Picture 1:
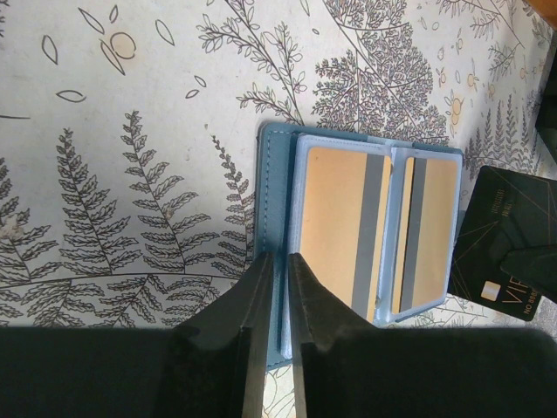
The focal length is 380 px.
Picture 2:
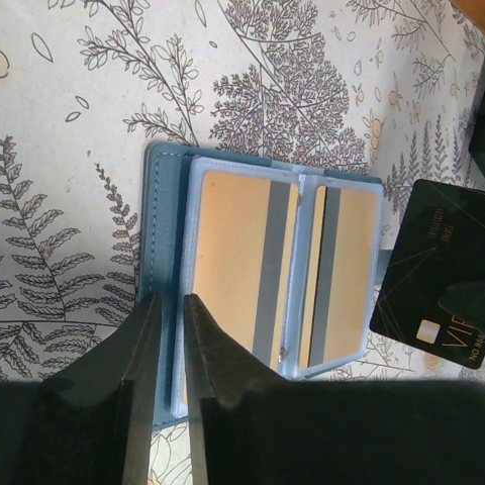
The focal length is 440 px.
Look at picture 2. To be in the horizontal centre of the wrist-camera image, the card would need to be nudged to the left.
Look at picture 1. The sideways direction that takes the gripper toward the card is right.
